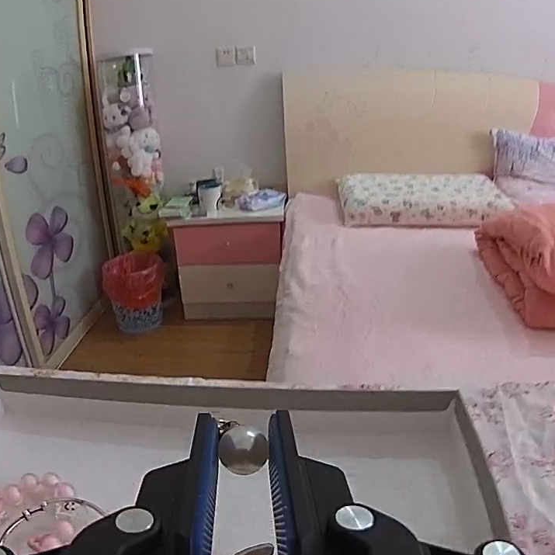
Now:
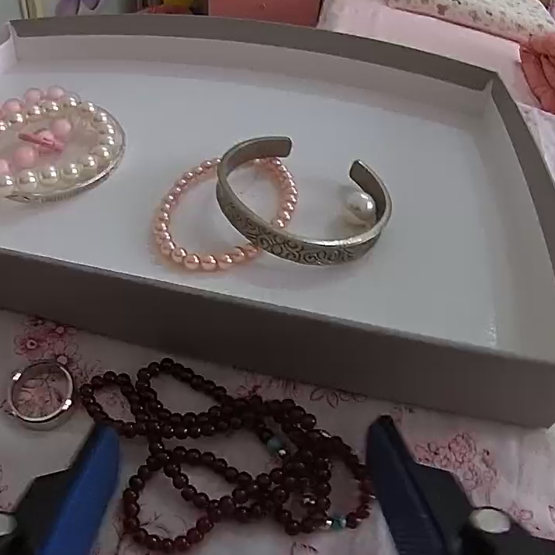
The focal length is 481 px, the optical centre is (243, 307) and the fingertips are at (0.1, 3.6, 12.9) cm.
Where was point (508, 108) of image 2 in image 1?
[469, 434]
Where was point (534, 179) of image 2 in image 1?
[494, 519]
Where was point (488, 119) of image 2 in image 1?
[453, 436]
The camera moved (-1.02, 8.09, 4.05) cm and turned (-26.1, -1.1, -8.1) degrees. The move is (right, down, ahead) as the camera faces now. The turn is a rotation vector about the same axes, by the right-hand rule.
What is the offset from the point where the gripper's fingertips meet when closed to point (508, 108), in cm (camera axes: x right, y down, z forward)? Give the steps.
Same point in image 1: (469, 434)
Lens distortion: too large to triangulate
Depth by eye: about 20.5 cm
Right of the camera: about 13.6 cm
Down from the camera: about -10.3 cm
From the fingertips = (right, down, depth) - fingertips = (13.6, -10.3, 20.5) - (0.1, 3.6, 12.9) = (13.5, -13.9, 7.6) cm
Between the fingers? no
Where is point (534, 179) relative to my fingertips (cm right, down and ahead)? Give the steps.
Same point in image 1: (494, 519)
Lens distortion: too large to triangulate
Depth by eye: about 16.9 cm
Right of the camera: about 12.2 cm
Down from the camera: about -5.3 cm
From the fingertips = (right, down, depth) - fingertips = (12.2, -5.3, 16.9) - (0.1, 3.6, 12.9) = (12.1, -8.9, 4.0) cm
Between the fingers? no
